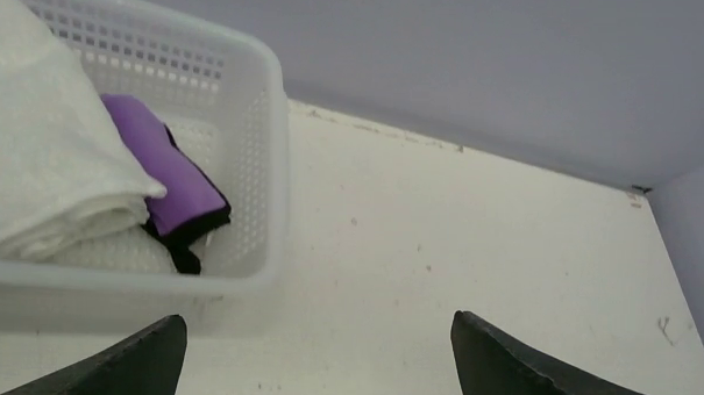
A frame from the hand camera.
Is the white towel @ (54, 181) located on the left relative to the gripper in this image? Yes
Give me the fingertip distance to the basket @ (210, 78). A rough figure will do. 40cm
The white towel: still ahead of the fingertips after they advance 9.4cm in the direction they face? Yes
